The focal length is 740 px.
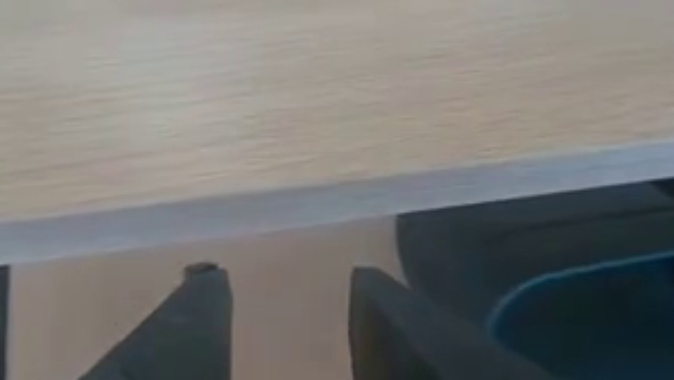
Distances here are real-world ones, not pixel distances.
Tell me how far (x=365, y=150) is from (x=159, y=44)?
0.186 ft

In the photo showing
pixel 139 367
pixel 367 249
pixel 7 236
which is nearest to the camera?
pixel 139 367

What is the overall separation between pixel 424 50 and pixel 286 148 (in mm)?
49

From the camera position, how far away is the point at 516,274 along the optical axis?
0.834 ft

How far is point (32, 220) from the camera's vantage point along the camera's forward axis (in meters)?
0.125

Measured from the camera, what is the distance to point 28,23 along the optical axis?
16.8 centimetres

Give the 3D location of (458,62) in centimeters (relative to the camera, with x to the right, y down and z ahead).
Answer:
(2.7, -2.9, 17.5)

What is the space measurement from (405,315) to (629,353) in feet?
0.656

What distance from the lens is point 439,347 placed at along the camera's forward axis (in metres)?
0.079

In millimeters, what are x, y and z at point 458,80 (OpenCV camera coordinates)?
(26, -25, 169)

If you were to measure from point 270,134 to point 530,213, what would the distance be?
0.150m

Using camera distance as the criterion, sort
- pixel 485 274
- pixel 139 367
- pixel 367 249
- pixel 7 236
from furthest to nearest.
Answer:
pixel 367 249, pixel 485 274, pixel 7 236, pixel 139 367

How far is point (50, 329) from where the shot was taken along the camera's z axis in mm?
278

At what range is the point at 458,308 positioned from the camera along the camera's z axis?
0.870ft

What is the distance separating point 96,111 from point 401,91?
0.066 metres

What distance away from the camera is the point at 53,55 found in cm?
16.0

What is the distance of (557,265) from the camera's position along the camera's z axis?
0.255m

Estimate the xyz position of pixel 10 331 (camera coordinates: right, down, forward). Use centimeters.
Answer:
(-13.0, 5.6, 27.5)

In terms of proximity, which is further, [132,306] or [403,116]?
[132,306]

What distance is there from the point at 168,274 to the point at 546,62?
18.7cm

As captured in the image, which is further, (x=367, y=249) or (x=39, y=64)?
(x=367, y=249)

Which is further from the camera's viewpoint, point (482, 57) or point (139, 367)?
point (482, 57)

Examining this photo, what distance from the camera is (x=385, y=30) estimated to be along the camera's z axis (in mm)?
181
